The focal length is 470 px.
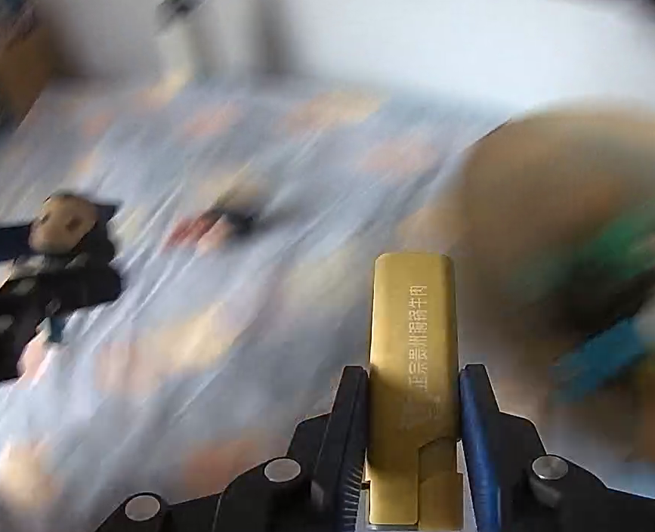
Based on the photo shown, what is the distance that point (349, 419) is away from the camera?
96mm

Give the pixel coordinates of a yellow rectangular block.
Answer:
(412, 307)

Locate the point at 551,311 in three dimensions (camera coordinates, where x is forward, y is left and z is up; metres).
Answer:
(0.249, -0.130, -0.027)

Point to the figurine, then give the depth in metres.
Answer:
(67, 217), 0.168 metres

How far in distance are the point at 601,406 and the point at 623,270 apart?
104 millimetres

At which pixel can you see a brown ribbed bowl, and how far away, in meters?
(502,194), 0.274 meters

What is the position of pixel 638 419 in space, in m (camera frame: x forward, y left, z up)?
(0.174, -0.143, -0.074)

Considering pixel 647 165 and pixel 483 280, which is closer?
pixel 483 280

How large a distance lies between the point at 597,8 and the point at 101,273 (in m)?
0.400

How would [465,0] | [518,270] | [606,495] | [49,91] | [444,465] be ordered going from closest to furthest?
[606,495] < [444,465] < [518,270] < [465,0] < [49,91]

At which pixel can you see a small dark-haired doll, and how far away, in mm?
(222, 221), 326 mm

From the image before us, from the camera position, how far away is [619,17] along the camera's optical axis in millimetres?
293

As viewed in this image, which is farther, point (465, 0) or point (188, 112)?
point (188, 112)

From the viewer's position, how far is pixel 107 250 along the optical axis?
0.553ft

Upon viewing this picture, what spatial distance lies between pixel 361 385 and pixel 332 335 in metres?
0.160

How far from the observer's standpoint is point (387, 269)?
0.133m

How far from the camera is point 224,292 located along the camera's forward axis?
30.5 centimetres

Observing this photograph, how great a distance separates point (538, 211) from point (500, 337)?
11.9 cm

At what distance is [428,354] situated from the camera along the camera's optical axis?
11.7 cm

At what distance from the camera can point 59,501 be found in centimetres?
21.5

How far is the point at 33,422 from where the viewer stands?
0.253 metres
